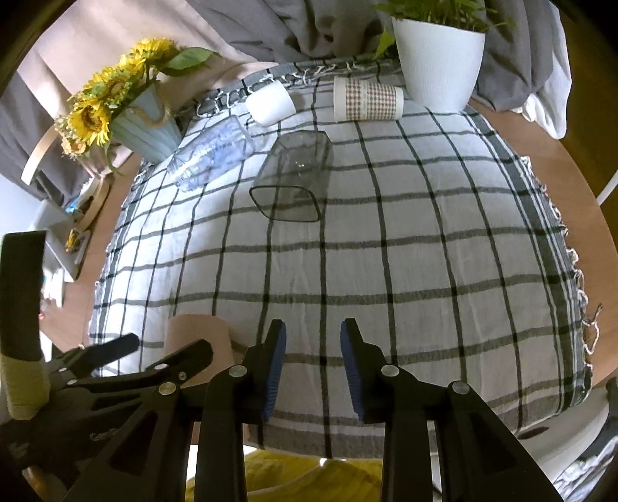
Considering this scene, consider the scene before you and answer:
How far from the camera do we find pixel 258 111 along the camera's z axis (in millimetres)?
306

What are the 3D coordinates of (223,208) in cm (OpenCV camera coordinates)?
(-11.3, -7.3, 28.6)

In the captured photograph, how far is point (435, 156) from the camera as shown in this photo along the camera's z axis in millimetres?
243

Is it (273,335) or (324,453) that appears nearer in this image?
(273,335)

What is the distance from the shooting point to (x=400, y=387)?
66mm

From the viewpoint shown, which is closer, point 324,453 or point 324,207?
point 324,453

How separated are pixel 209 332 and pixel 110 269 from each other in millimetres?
314

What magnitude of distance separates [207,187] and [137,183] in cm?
26.3

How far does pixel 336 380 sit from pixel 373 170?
22.4 cm

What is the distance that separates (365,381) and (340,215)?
0.625ft

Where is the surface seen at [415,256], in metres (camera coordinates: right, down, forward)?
(0.095, -0.008, 0.204)

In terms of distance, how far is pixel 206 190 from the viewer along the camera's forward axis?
31.3 centimetres

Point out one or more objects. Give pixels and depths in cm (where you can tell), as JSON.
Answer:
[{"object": "sunflower vase", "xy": [139, 120], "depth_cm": 29.3}, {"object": "patterned paper cup", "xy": [367, 99], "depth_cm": 25.0}, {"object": "white cup", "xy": [270, 103], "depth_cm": 29.9}, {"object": "white plant pot", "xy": [440, 66]}]

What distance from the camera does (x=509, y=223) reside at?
188mm

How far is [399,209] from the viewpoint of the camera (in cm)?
22.7

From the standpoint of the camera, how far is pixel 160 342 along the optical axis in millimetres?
233

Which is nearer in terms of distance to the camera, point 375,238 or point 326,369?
point 326,369

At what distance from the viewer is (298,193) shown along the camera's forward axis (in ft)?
0.868
